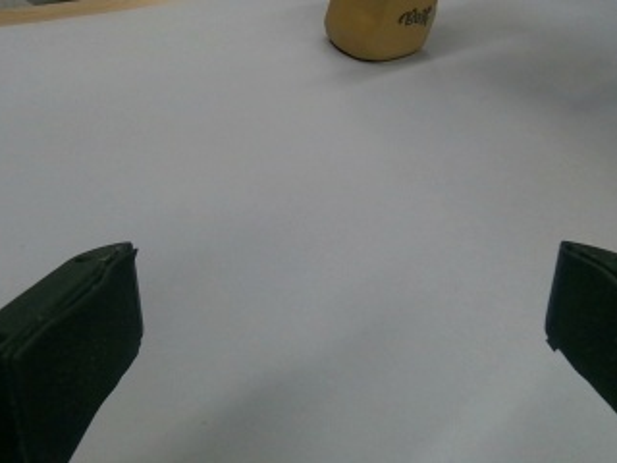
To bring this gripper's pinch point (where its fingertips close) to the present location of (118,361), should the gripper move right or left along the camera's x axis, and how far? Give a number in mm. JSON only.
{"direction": "left", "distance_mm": 43}

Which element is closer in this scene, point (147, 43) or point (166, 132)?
point (166, 132)

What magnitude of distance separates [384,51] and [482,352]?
23.8 centimetres

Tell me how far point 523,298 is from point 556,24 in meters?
0.379

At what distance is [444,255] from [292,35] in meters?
0.242

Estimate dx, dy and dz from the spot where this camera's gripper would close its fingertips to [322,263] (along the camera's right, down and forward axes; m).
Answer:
(-0.001, 0.006, 0.067)

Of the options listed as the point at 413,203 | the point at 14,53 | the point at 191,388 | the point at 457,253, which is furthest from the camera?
the point at 14,53

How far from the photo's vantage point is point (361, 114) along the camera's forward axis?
0.267 m

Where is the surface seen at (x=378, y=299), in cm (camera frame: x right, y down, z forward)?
(2.8, 2.8, 17.0)

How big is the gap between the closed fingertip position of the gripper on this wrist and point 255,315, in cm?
5.8

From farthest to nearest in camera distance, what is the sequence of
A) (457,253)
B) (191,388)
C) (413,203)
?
(413,203)
(457,253)
(191,388)

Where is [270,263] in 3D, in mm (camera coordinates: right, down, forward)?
(-16, 13, 177)

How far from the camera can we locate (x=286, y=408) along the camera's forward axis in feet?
0.447

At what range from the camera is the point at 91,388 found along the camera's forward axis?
70 millimetres

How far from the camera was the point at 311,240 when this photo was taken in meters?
0.189

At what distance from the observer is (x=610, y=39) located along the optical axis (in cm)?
41.1

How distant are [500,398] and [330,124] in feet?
0.571

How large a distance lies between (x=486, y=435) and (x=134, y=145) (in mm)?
208

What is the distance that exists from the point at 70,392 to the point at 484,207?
0.665 ft

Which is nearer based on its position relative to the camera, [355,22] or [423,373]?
[423,373]

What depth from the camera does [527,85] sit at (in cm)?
32.2

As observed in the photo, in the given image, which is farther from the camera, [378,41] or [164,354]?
[378,41]

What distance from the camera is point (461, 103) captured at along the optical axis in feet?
0.955

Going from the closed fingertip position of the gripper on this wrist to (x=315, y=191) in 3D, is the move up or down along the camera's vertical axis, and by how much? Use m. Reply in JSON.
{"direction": "up", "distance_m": 0.027}

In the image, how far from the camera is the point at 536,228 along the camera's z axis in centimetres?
21.0

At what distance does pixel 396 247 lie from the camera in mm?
191

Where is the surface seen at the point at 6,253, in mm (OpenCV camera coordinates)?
(-122, 9, 166)
